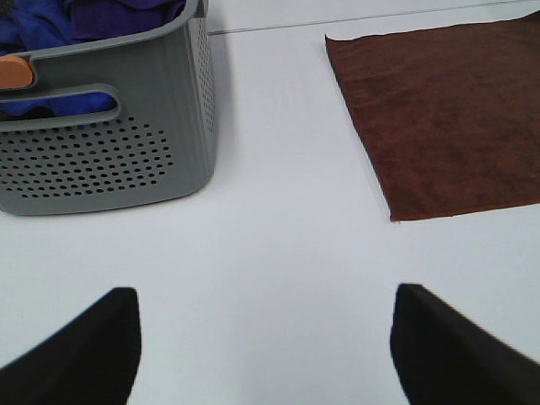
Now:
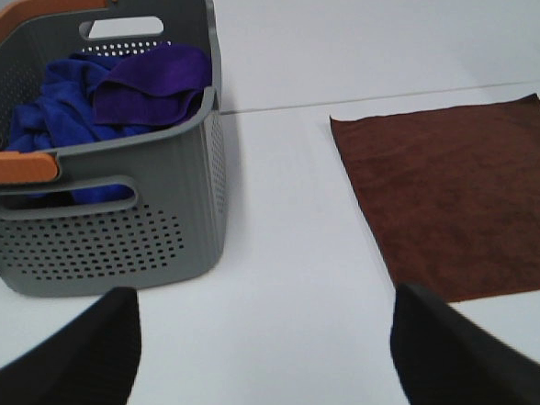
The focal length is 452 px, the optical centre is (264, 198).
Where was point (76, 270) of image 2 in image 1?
[63, 187]
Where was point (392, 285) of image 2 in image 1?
[385, 201]
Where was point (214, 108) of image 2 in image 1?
[199, 14]
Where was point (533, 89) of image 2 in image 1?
[538, 6]
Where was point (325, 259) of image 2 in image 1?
[318, 178]
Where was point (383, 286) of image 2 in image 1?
[376, 203]
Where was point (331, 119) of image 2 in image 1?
[327, 39]
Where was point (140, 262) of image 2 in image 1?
[129, 179]
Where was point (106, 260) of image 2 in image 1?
[92, 177]
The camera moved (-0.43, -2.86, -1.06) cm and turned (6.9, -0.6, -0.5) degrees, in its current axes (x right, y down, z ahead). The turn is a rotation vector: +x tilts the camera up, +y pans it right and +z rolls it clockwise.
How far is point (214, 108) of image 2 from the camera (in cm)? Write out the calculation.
Match in image 1: (199, 14)
Lens distortion: small
Corrected for the turn = (199, 14) rotated by (-6.9, 0.6, 0.5) degrees = (208, 74)
Disparity in y = 74 − 108 = -34 px
Pixels from centre = 74 − 198 = -124 px
Depth = (focal length × move down − pixels from centre × move ahead) ÷ disparity = (452 × (-2.86) − (-124) × (-1.06)) ÷ (-34) = (-1292.72 − 131.44) ÷ (-34) = -1424.16 ÷ (-34) = 41.9 cm
